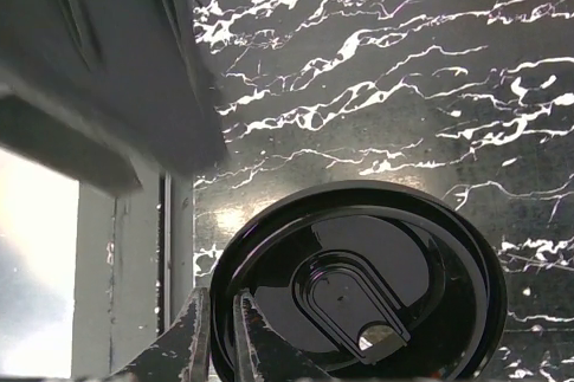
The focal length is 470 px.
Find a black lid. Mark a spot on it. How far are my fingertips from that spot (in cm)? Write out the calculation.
Where the fingertips would meet: at (222, 302), depth ≈ 14.9 cm
Black lid: at (367, 272), depth ≈ 15.6 cm
Forward = object depth − fingertip depth = 15.6 − 14.9 = 0.7 cm
Right of the fingertips ≈ 4.9 cm
Down from the fingertips ≈ -0.9 cm
Straight-line distance = √(forward² + right² + down²) = √(0.7² + 4.9² + (-0.9)²) = 5.0 cm
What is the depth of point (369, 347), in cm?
16.6
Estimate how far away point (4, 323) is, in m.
0.59
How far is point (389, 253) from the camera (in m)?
0.15
